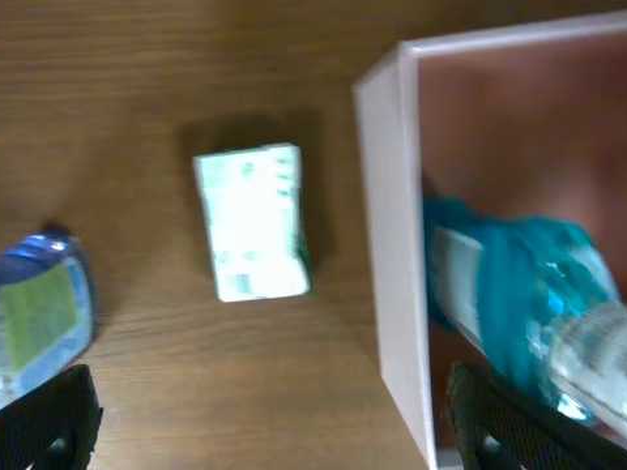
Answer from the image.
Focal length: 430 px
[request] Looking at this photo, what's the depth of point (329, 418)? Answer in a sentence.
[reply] It's 11.6 inches away.
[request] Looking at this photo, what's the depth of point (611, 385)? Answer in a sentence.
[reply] It's 4.5 inches away.
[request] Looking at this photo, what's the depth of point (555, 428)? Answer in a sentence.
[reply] It's 2.6 inches away.
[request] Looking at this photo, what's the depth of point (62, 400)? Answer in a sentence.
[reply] It's 3.0 inches away.
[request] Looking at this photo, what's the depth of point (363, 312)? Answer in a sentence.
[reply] It's 11.2 inches away.
